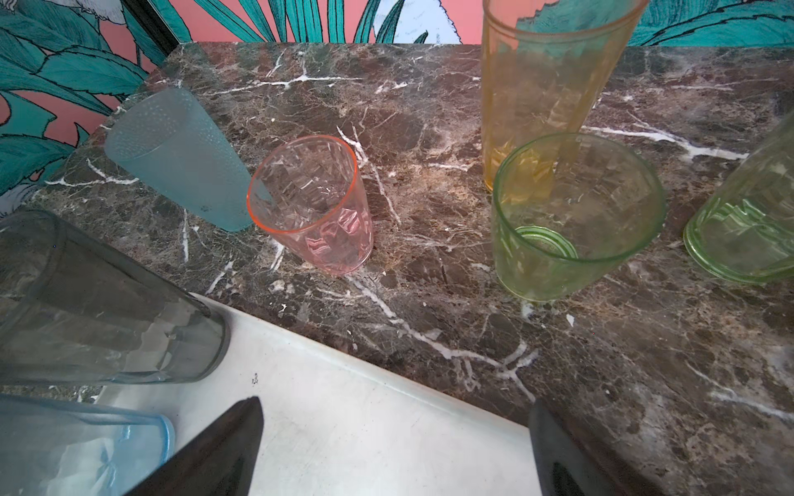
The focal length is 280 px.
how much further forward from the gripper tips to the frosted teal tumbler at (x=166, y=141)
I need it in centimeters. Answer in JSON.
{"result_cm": 16.6}
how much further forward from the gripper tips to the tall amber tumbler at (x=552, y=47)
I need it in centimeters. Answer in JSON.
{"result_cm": 11.2}
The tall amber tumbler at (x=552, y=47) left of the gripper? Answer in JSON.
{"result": false}
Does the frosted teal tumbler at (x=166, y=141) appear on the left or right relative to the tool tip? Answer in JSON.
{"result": "left"}
